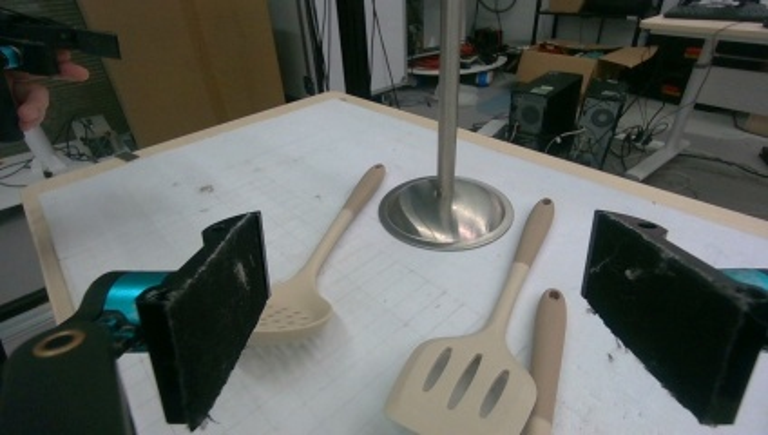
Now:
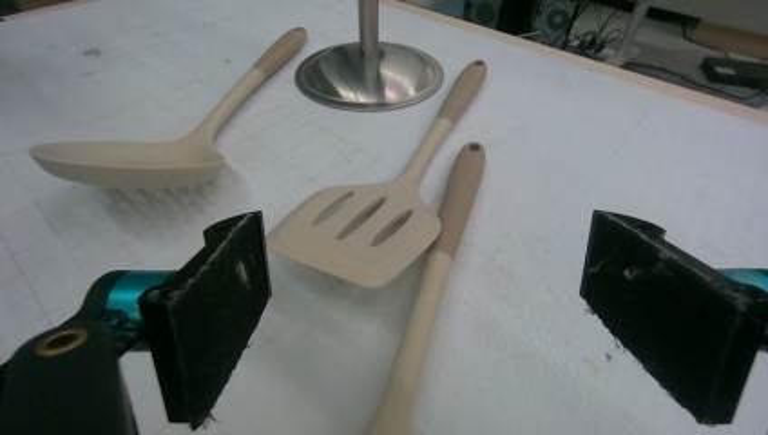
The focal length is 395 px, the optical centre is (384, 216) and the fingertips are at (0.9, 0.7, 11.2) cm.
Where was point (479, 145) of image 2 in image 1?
[558, 293]
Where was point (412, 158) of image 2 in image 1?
[495, 305]
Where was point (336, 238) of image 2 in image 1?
[447, 407]
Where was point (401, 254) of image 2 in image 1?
[508, 429]
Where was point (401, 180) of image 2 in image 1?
[489, 330]
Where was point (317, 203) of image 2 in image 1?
[423, 363]
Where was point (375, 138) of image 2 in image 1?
[457, 280]
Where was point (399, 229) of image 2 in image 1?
[500, 395]
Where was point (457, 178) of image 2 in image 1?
[543, 329]
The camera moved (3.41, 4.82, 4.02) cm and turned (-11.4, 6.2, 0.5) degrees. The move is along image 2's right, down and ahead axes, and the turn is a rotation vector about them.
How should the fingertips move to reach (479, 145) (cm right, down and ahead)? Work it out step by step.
In image 1: (558, 293)
Lens distortion: small
With the camera's turn undone = (558, 293) rotated by (11.4, -6.2, -0.5) degrees = (507, 211)
Disparity in y = 211 - 145 = 66 px
Pixels from centre = 211 - 216 = -5 px
Depth = (focal length * move down - pixels from centre * move ahead) / disparity = (395 * 4.82 - (-5) * 4.02) / 66 = (1903.9 - (-20.1)) / 66 = 1924 / 66 = 29.2 cm
Right of the camera = (x - centre x) * depth / focal length = (479 - 384) * 29.2 / 395 = 7.0 cm
Down from the camera = (y - centre y) * depth / focal length = (145 - 216) * 29.2 / 395 = -5.2 cm
From the fingertips = (right, down, depth) - fingertips = (7.0, -5.2, 29.2) - (0.9, 0.7, 11.2) = (6.1, -5.9, 18.0) cm
If I closed now, would that point be between the fingertips? no
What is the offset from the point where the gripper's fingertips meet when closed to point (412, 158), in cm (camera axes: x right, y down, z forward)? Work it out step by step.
In image 1: (495, 305)
Lens distortion: small
With the camera's turn undone = (495, 305) rotated by (11.4, -6.2, -0.5) degrees = (448, 223)
Disparity in y = 223 - 158 = 65 px
Pixels from centre = 223 - 216 = 7 px
Depth = (focal length * move down - pixels from centre * move ahead) / disparity = (395 * 4.82 - 7 * 4.02) / 65 = (1903.9 - 28.14) / 65 = 1875.76 / 65 = 28.9 cm
Right of the camera = (x - centre x) * depth / focal length = (412 - 384) * 28.9 / 395 = 2.0 cm
Down from the camera = (y - centre y) * depth / focal length = (158 - 216) * 28.9 / 395 = -4.2 cm
From the fingertips = (right, down, depth) - fingertips = (2.0, -4.2, 28.9) - (0.9, 0.7, 11.2) = (1.1, -4.9, 17.7) cm
If I closed now, would that point be between the fingertips? no
